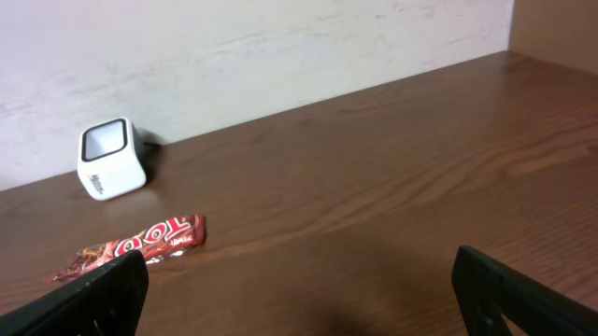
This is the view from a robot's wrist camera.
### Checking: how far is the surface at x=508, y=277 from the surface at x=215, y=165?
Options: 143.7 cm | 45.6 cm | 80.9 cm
45.6 cm

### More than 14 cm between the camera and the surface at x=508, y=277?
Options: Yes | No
No

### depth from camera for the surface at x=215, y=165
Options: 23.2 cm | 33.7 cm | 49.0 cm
49.0 cm

